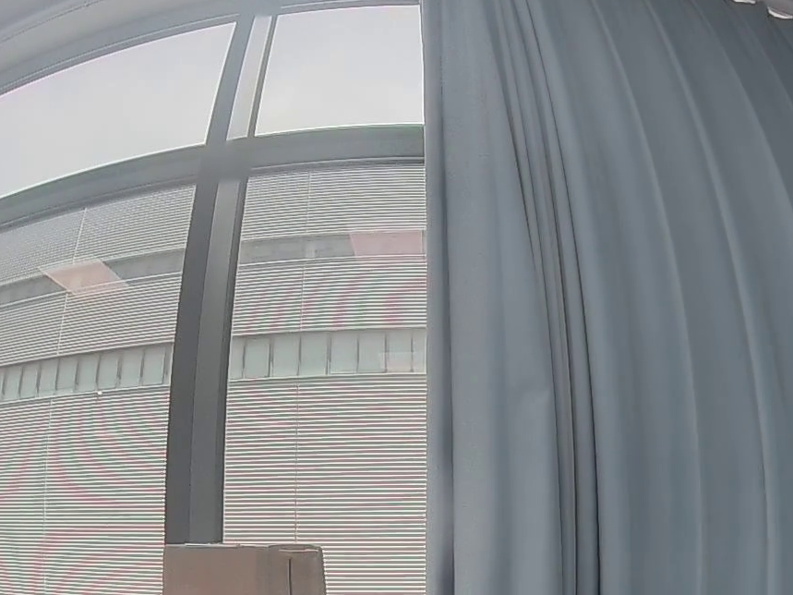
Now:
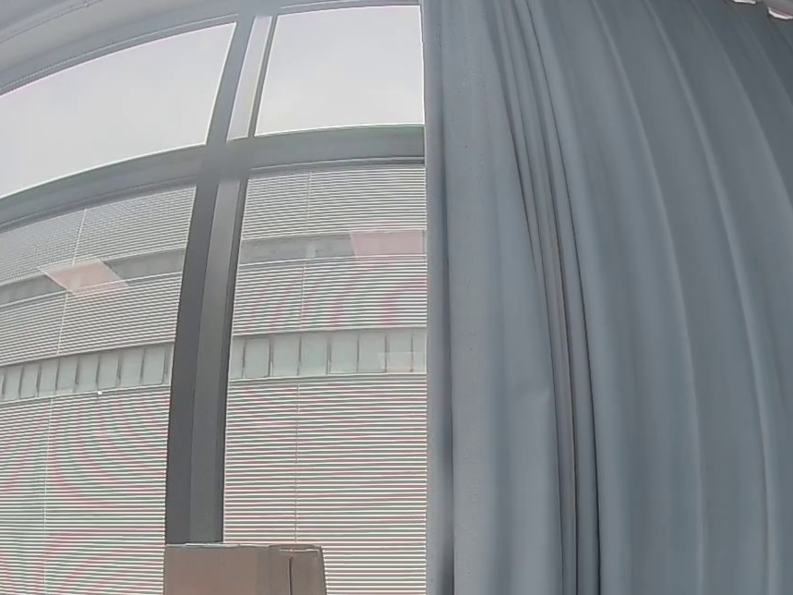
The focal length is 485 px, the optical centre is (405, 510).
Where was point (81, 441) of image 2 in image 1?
[81, 441]
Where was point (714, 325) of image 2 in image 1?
[715, 325]
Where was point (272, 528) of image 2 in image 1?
[272, 529]
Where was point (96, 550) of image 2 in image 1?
[96, 550]
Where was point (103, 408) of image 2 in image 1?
[105, 408]
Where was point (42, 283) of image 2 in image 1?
[42, 283]
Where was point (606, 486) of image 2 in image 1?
[606, 486]
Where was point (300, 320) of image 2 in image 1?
[301, 320]
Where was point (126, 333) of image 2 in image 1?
[126, 334]
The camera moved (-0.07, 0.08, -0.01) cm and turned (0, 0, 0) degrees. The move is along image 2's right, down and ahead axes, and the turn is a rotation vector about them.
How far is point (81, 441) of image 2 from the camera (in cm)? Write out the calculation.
In image 1: (81, 441)
Lens distortion: too large to triangulate
Estimated depth ≈ 115.8 cm
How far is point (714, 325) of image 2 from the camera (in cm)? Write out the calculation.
In image 1: (715, 325)
Lens distortion: too large to triangulate
Estimated depth ≈ 90.3 cm
